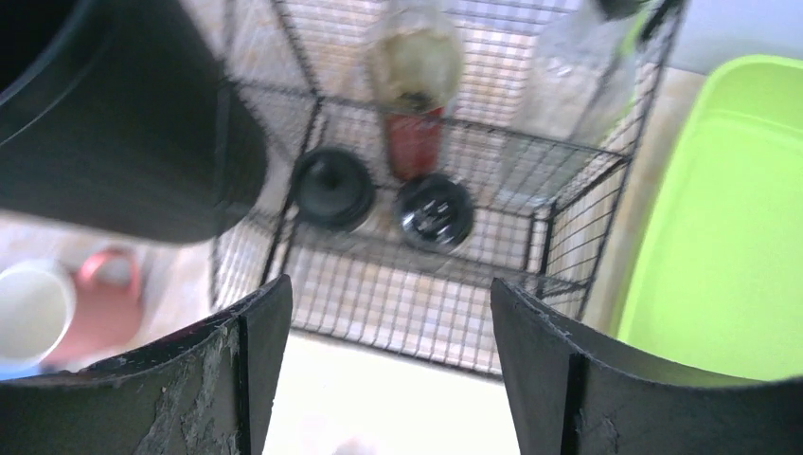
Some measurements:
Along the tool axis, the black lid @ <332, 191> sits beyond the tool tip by 12.5 cm.
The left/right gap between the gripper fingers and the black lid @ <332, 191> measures 4.4 cm left.
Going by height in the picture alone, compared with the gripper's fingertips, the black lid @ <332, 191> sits higher.
